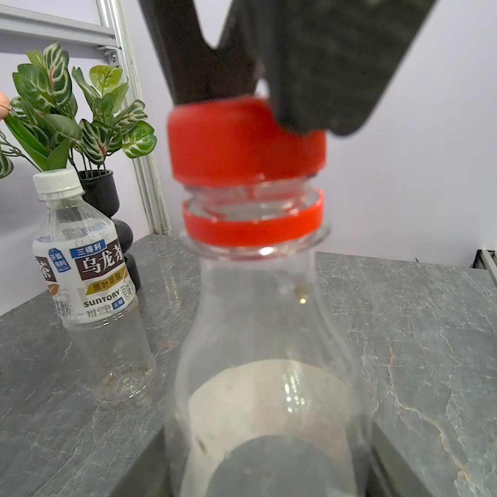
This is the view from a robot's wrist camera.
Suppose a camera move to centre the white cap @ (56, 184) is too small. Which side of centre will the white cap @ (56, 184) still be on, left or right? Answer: left
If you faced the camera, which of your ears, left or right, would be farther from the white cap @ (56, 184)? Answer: left
